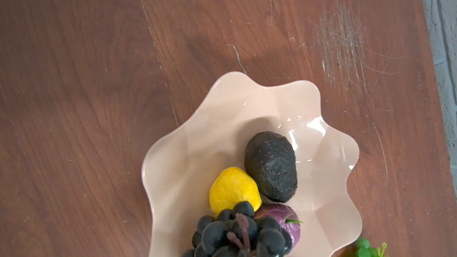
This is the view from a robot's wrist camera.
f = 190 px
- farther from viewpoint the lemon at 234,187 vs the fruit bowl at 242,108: the fruit bowl
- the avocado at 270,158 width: 0.06 m
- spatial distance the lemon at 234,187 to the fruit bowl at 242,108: 0.09 m
